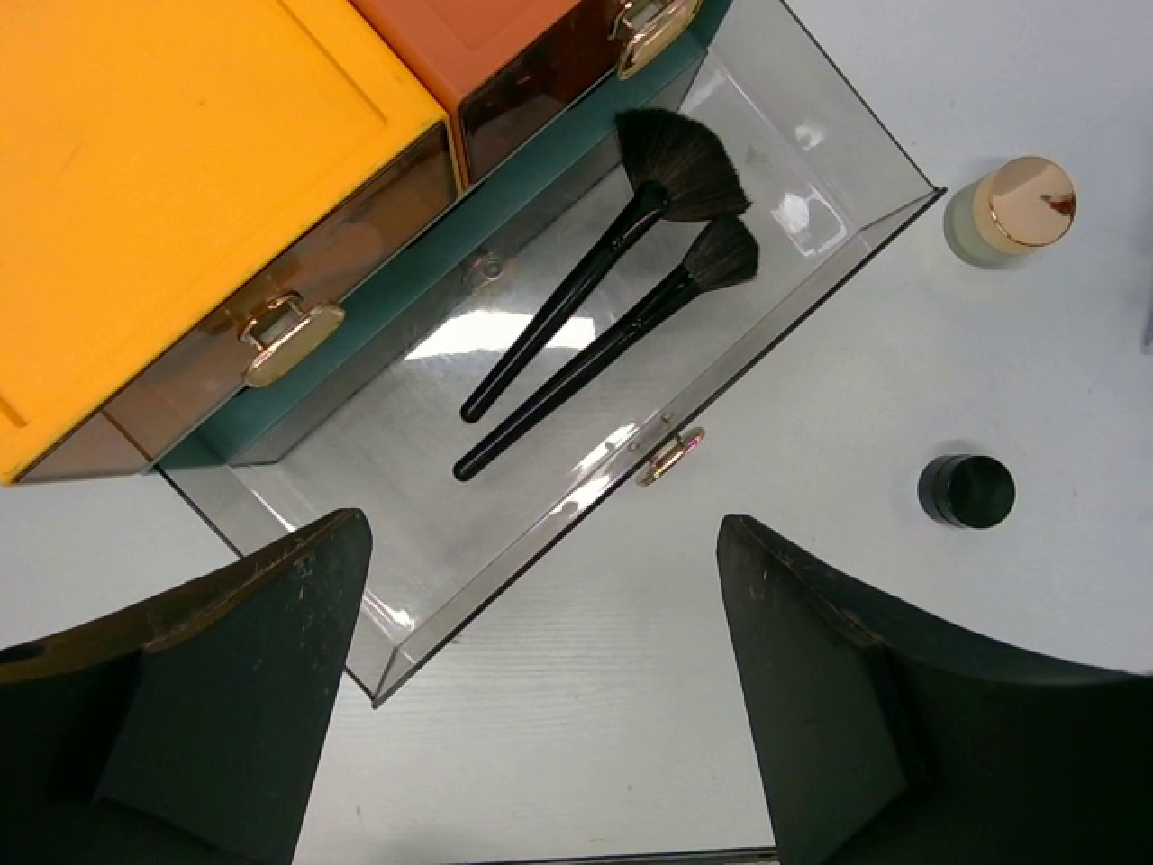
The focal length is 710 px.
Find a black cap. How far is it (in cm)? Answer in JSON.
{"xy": [966, 491], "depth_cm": 42.1}
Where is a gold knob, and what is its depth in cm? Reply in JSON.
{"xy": [294, 332], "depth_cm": 22.5}
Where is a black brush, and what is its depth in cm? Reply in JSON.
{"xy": [678, 166], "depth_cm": 34.6}
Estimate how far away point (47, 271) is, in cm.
19.3
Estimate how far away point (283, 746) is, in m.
0.107
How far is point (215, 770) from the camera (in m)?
0.087
